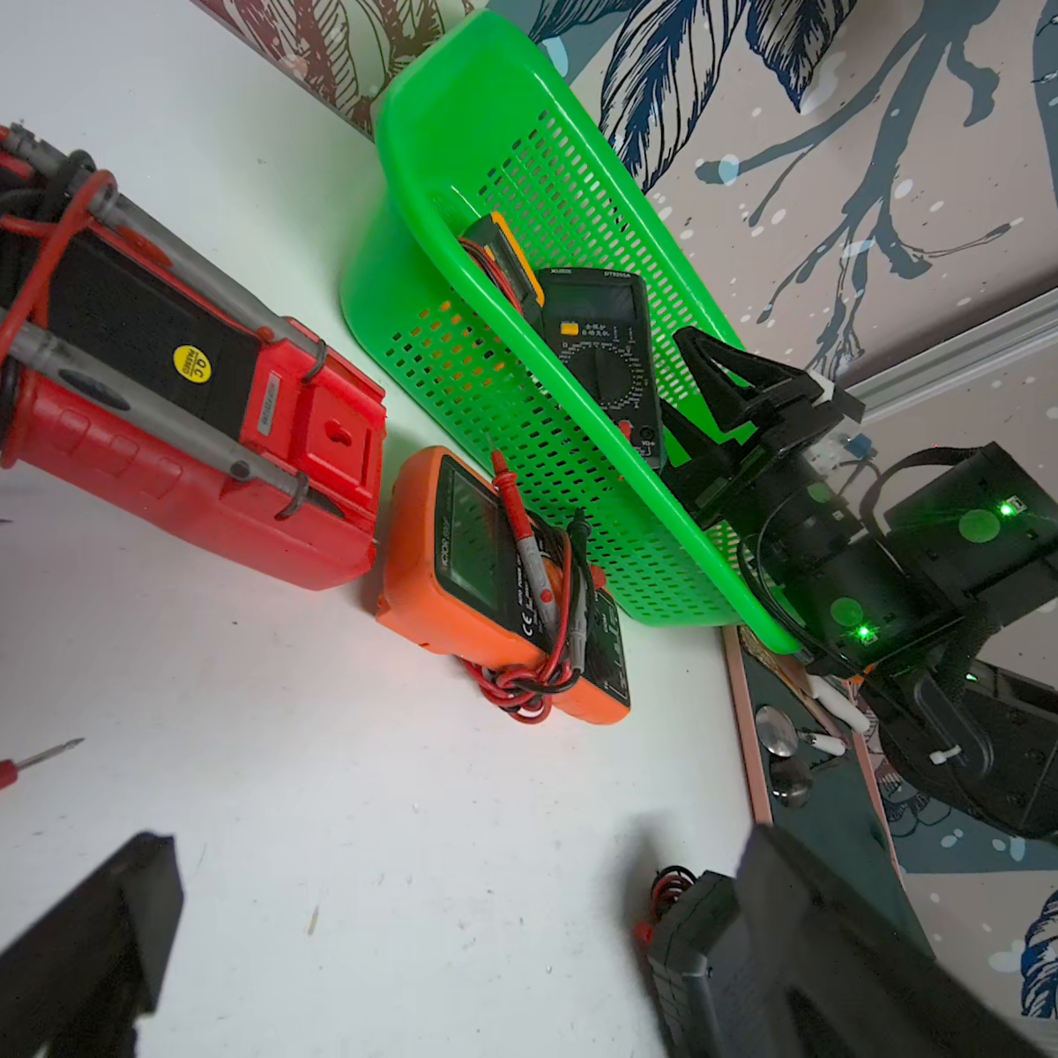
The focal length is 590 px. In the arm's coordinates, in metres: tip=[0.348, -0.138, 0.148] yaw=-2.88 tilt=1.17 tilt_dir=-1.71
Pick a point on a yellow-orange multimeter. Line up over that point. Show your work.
Yellow-orange multimeter: pixel (458, 600)
Going straight down, the gripper lands at: (157, 876)
Error right in the picture ≈ 0.075 m
Error up in the picture ≈ 0.092 m
Picture right, in the arm's axes = (cos(yaw), sin(yaw)) = (cos(-2.88), sin(-2.88)) = (-0.966, -0.259)
Picture up, in the arm's axes = (-sin(yaw), cos(yaw)) = (0.259, -0.966)
Move = error right * picture right + error up * picture up = 0.075 * (-0.966, -0.259) + 0.092 * (0.259, -0.966) = (-0.049, -0.108) m
Goal = tip + move = (0.348, -0.138) + (-0.049, -0.108) = (0.299, -0.246) m
Length of the move = sqrt((-0.049)^2 + (-0.108)^2) = 0.119 m
Already lined up (within 0.02 m)? 0.119 >= 0.02, so no
